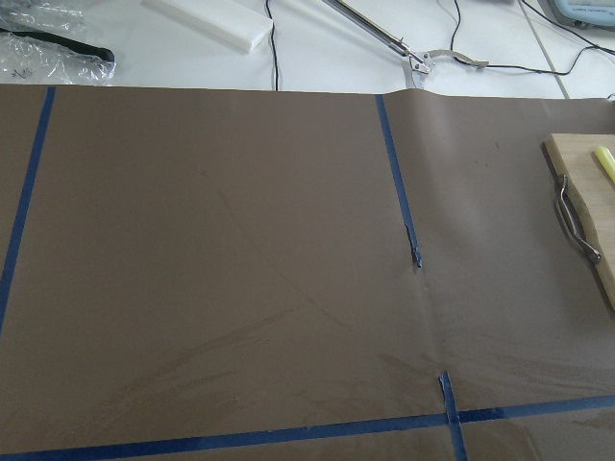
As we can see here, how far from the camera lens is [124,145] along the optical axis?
19.59 inches

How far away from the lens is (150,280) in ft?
1.409

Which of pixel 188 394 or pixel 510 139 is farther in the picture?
pixel 510 139

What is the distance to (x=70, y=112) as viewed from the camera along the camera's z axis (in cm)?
50.8

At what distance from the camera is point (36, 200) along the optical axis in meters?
0.452

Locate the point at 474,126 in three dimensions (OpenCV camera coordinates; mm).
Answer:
(217, -140, 585)

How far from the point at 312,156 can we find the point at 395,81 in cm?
32.1

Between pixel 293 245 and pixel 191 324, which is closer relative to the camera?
pixel 191 324

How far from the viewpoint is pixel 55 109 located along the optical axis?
0.507m

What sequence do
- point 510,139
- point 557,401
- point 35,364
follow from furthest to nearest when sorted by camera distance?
point 510,139, point 557,401, point 35,364

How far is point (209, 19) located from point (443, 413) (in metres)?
0.683

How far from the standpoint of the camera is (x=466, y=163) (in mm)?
553

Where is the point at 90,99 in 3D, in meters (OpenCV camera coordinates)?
(-0.253, -0.156, 0.521)

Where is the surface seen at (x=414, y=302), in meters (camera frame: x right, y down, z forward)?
(0.109, 0.071, 0.457)

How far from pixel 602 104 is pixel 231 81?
55.2 cm

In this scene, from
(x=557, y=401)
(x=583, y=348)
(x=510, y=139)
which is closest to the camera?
(x=557, y=401)

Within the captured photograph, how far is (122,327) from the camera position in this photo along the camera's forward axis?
405 mm

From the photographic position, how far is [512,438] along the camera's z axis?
40.6 centimetres

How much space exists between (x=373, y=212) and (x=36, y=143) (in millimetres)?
376

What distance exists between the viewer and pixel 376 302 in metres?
0.451

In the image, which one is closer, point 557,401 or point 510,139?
point 557,401

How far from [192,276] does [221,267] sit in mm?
29

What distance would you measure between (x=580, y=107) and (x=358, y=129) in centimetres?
33.3
